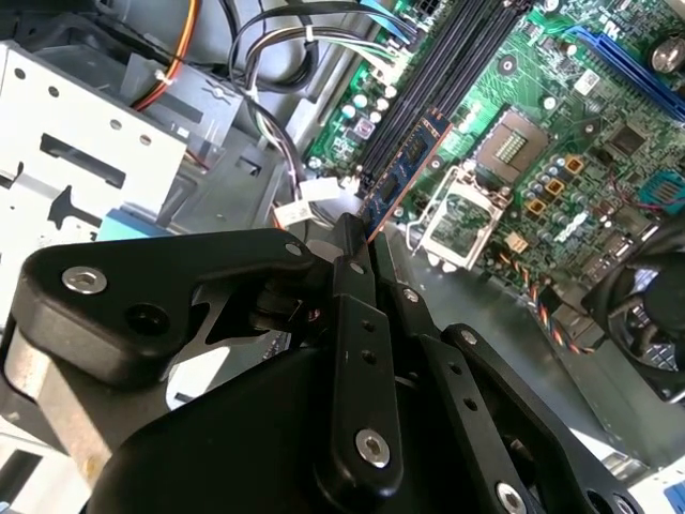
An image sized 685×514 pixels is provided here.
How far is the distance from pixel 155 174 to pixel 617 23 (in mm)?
281

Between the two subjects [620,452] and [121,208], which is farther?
[620,452]

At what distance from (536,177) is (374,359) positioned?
0.27 m

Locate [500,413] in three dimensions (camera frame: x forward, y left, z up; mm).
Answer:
(99, -37, -37)

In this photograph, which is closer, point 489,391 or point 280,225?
point 489,391

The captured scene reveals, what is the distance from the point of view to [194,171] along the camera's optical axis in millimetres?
208

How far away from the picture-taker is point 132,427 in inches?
2.48

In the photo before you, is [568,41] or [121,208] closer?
[121,208]

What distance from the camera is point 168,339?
6.8cm

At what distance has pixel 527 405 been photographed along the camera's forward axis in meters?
0.10

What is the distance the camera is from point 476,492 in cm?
6.2

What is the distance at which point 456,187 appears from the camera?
0.986 feet

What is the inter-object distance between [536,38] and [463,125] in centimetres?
6.6

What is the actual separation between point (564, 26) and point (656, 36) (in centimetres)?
5.9

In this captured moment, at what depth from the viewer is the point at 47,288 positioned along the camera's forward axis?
65mm

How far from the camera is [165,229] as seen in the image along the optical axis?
0.524 ft

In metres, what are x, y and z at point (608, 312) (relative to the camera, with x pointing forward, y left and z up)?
(0.276, -0.176, -0.037)

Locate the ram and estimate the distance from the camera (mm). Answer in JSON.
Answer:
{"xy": [406, 175], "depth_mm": 143}
